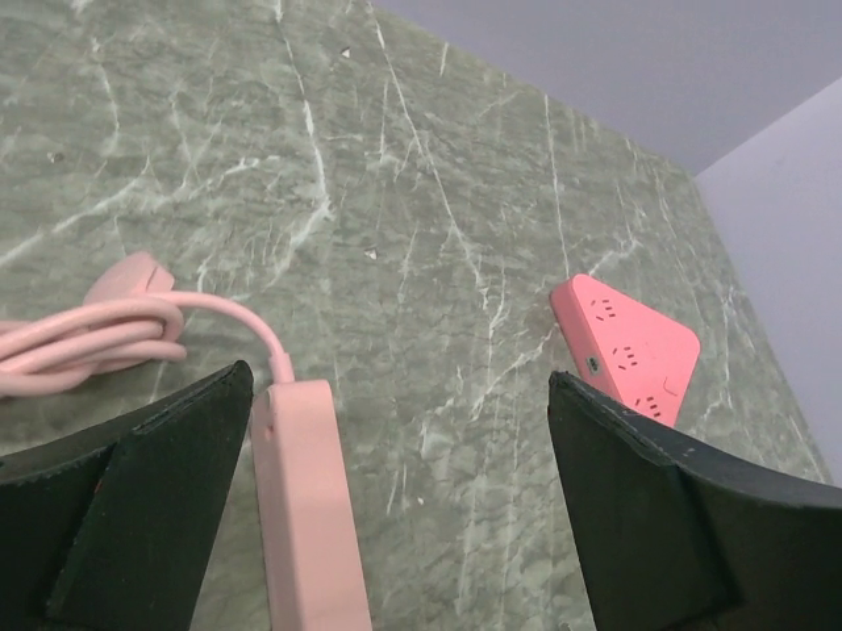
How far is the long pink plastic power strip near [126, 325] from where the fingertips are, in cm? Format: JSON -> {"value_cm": 12.2}
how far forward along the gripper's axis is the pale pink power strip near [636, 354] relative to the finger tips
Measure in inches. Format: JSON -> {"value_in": 6.2}
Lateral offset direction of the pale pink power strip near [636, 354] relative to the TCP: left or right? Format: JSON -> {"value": "right"}
